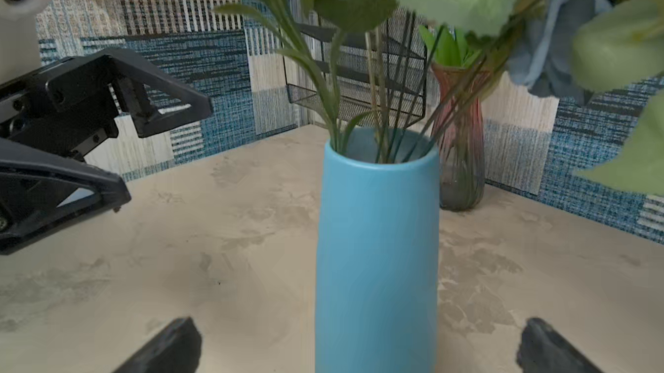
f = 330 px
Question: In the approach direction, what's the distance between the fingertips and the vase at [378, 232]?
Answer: roughly 8.5 cm

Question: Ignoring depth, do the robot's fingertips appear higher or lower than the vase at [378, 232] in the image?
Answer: lower

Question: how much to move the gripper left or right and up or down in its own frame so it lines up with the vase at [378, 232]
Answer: right by 1.3 cm, down by 3.4 cm

